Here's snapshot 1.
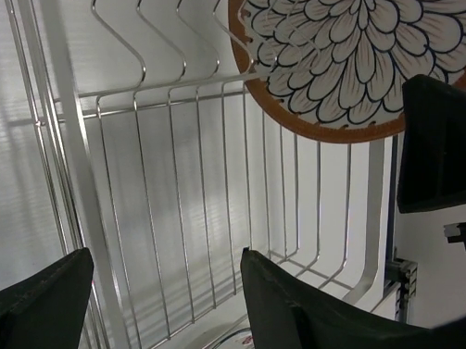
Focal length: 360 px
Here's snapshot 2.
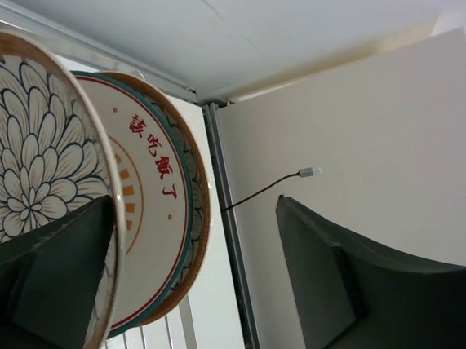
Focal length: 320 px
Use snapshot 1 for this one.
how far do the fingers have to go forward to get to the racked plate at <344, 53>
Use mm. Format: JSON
{"answer_mm": 170}
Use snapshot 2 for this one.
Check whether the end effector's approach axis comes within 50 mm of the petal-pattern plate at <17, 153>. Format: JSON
{"answer": false}
